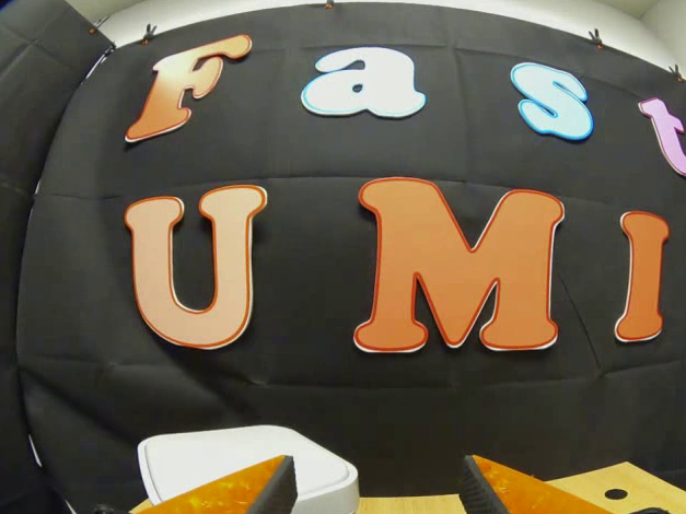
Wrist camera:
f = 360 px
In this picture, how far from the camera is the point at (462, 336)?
About 52.5 centimeters
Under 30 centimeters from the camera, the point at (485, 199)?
No
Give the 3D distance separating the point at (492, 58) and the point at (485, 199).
About 43.8 centimeters
